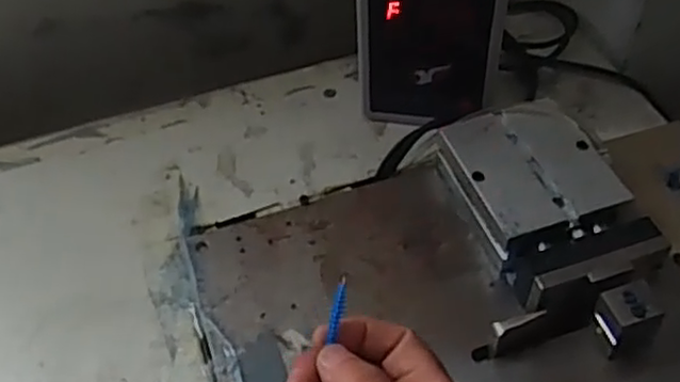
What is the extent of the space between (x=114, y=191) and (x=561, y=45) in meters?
0.398

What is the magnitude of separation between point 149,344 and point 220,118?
0.216 metres

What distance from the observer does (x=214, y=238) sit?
1.750 feet

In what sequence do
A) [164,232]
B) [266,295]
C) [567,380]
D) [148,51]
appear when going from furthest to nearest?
[148,51] → [164,232] → [266,295] → [567,380]

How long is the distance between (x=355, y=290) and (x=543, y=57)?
29.0 cm

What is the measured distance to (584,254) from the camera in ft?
1.521

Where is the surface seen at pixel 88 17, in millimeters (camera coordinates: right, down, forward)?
(-234, -162, 677)

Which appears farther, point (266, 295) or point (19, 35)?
point (19, 35)

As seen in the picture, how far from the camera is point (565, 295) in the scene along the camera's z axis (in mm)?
458

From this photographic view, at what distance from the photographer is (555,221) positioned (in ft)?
1.577

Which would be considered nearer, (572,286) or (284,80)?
(572,286)

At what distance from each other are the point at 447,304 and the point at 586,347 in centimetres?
9.2

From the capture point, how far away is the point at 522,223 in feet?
1.571

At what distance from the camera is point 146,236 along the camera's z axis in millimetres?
549

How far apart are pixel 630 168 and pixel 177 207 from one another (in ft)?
1.177

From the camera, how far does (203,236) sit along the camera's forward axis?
21.08 inches

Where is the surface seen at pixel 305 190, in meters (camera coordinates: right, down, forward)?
(-0.027, -0.001, 0.577)

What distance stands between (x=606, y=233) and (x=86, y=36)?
497 millimetres

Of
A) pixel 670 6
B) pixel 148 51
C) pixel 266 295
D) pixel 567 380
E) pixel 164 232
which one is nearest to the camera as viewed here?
pixel 567 380

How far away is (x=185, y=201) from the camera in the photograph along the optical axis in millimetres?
568

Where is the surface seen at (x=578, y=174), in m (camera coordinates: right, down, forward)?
(0.166, -0.012, 0.508)

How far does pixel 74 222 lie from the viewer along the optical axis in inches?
22.20

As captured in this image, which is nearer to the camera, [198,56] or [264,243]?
[264,243]
